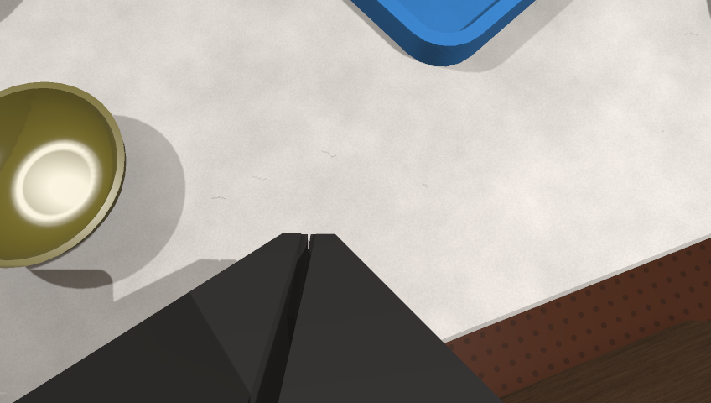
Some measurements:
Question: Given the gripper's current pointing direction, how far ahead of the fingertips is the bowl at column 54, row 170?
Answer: ~3 inches

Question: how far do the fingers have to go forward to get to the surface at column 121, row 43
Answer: ~5 inches

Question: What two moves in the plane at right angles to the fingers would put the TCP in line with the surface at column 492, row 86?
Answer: 3 inches to the right; 1 inch up

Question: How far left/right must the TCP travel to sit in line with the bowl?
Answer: 5 inches to the left

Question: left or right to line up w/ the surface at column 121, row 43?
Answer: left

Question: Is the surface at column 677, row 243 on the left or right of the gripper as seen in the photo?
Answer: right

